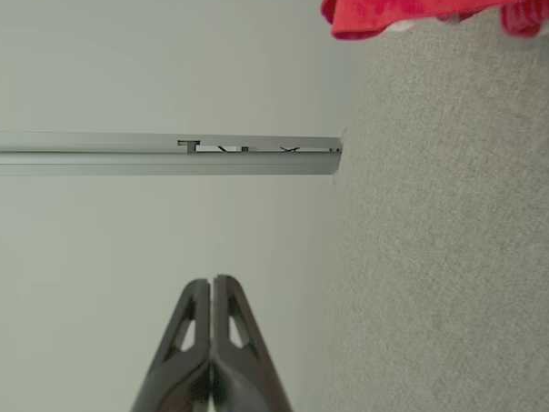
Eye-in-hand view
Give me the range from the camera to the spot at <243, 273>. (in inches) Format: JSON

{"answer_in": 32.0}

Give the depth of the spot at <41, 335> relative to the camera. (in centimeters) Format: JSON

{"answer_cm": 79.2}

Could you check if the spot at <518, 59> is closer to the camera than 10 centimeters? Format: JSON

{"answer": false}

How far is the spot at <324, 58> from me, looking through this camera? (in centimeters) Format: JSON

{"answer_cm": 71.7}

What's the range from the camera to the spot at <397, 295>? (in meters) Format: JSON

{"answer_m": 0.287}

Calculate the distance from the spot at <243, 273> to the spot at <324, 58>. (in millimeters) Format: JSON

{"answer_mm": 378}

